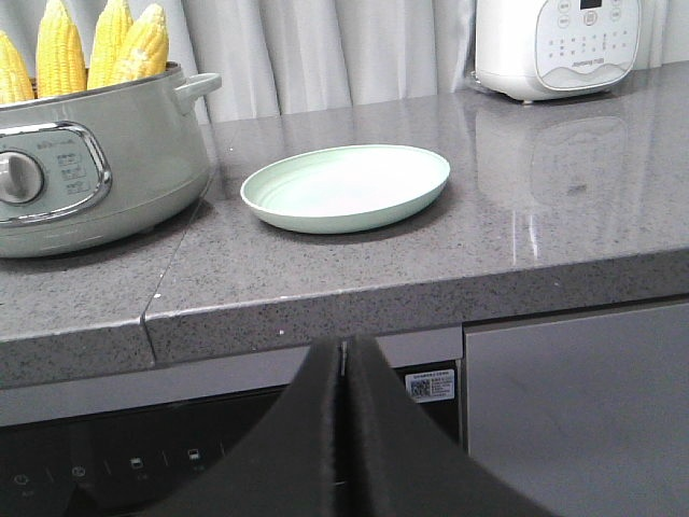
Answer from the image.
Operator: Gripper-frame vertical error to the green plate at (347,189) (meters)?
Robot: Down 0.072 meters
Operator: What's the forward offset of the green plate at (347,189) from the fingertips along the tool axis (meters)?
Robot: 0.423 meters
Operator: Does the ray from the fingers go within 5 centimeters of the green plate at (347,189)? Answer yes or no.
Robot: No
